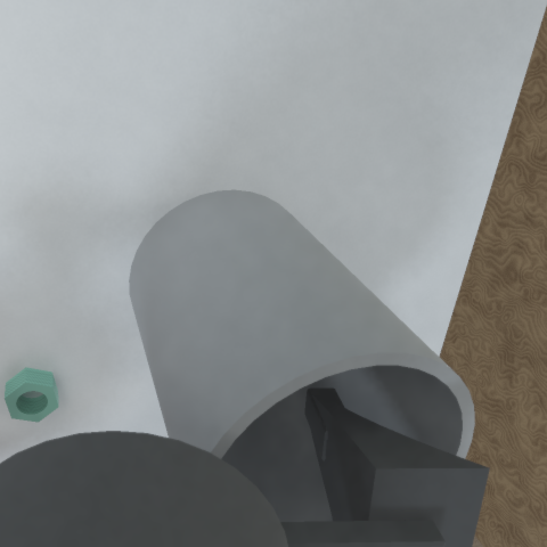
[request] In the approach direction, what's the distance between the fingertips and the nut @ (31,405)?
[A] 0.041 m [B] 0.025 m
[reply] [A]
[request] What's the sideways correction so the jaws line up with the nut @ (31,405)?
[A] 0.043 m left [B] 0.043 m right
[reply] [A]
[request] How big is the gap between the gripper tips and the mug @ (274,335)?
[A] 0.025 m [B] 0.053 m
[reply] [B]
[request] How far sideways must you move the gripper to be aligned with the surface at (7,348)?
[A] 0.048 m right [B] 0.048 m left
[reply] [B]
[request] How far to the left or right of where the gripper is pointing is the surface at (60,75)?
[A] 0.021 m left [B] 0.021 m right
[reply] [A]
